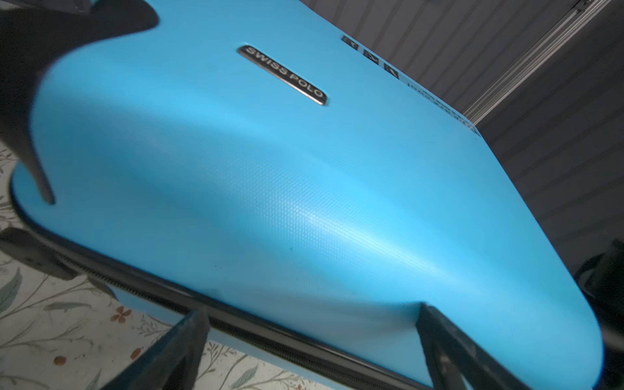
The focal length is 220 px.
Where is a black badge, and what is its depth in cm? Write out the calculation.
Position in the image: (248, 50)
Opposite edges: (241, 46), (326, 101)
Span in pixels = sqrt((326 - 241)^2 + (101 - 46)^2) = 101 px
True span: about 5.4 cm
Distance from the camera = focal length * true span / span in pixels = 220 * 5.4 / 101 = 11.8 cm
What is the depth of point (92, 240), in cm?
9.0
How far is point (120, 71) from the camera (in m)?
0.07
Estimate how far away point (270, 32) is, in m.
0.15
